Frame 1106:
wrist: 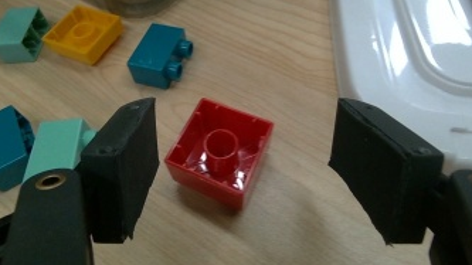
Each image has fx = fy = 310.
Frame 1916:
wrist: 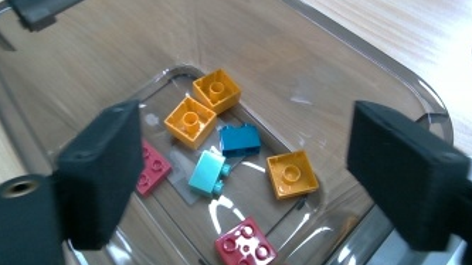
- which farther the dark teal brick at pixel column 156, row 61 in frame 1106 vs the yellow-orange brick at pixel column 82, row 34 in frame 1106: the yellow-orange brick
